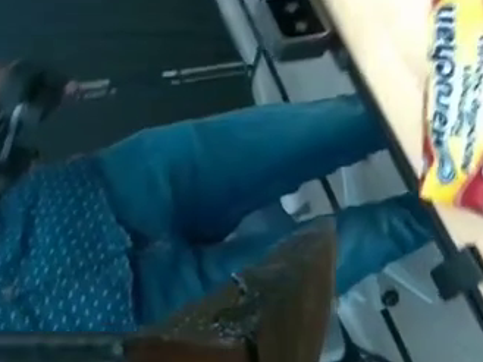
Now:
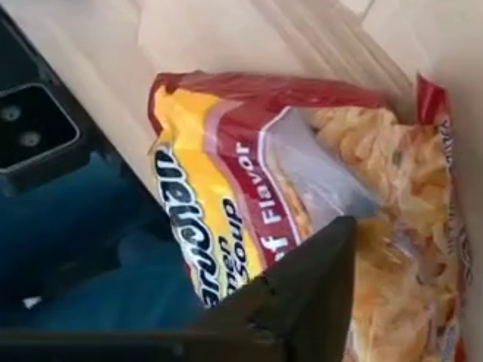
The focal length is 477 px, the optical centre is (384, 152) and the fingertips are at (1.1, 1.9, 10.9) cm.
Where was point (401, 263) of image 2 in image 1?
out of view
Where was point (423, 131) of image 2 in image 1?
out of view
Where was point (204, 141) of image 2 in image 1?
out of view
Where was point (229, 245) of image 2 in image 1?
[472, 70]
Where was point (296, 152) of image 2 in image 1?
out of view
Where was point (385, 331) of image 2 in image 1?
out of view
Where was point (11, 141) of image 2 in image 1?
[290, 24]
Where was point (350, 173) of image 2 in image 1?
out of view
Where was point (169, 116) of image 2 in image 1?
out of view
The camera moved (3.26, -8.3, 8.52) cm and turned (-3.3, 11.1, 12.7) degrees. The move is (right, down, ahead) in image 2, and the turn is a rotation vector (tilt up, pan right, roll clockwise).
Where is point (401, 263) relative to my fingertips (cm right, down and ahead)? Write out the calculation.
Match in image 1: out of view, so can't triangulate
Depth by eye ≈ 10.3 cm
Right of the camera = (x - centre x) * depth / focal length = (401 - 384) * 10.3 / 477 = 0.4 cm
Down from the camera = (y - centre y) * depth / focal length = (263 - 152) * 10.3 / 477 = 2.4 cm
From the fingertips = (right, down, depth) - fingertips = (0.4, 2.4, 10.3) - (1.1, 1.9, 10.9) = (-0.7, 0.5, -0.6) cm
Between the fingers? yes
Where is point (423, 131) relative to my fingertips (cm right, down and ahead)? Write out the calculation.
Match in image 1: out of view, so can't triangulate
Depth by eye ≈ 9.9 cm
Right of the camera = (x - centre x) * depth / focal length = (423 - 384) * 9.9 / 477 = 0.8 cm
Down from the camera = (y - centre y) * depth / focal length = (131 - 152) * 9.9 / 477 = -0.4 cm
From the fingertips = (right, down, depth) - fingertips = (0.8, -0.4, 9.9) - (1.1, 1.9, 10.9) = (-0.3, -2.3, -1.0) cm
Between the fingers? no
